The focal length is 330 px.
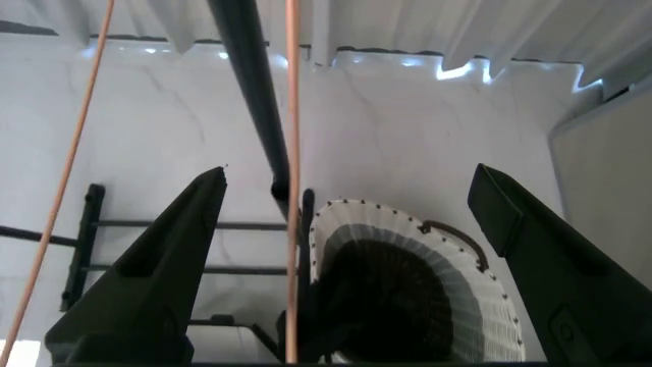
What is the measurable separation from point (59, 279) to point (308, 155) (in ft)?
2.937

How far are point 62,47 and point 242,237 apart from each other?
40.84 inches

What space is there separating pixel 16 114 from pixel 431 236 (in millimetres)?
1478

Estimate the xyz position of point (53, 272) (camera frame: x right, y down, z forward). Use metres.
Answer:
(-0.864, 0.283, 1.043)

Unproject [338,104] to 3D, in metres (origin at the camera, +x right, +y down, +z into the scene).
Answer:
(0.059, -0.297, 1.227)

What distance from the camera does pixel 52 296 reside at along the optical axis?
1.023 metres

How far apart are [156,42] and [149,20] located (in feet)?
0.276

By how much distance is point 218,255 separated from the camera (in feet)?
3.501

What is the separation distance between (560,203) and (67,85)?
1859 millimetres

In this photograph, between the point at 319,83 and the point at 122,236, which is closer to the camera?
the point at 122,236

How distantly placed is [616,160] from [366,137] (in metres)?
0.766

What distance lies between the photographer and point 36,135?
1.169 metres

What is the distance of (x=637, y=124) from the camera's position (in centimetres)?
92.3

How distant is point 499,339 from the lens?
0.660 metres

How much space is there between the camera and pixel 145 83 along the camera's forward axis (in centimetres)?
123.3

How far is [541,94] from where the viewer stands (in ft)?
4.134

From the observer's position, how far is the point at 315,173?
1.152 meters

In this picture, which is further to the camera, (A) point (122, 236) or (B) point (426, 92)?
(B) point (426, 92)

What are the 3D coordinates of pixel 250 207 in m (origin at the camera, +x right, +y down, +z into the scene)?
(-0.246, 0.078, 1.115)

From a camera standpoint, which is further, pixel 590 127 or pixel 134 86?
pixel 134 86

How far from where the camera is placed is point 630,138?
94.0 cm
